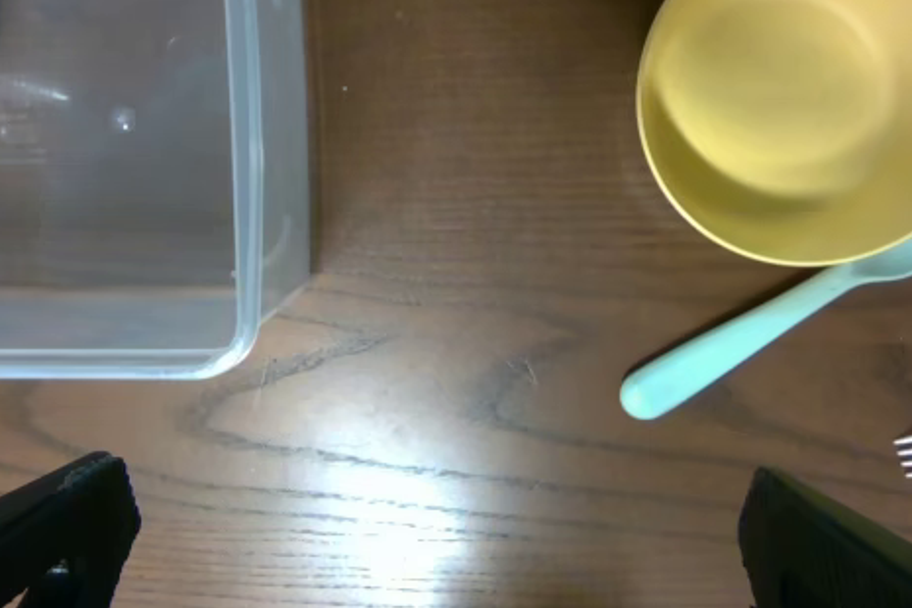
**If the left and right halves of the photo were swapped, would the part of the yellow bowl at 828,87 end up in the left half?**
yes

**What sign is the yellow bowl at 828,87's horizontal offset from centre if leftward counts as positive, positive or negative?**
negative

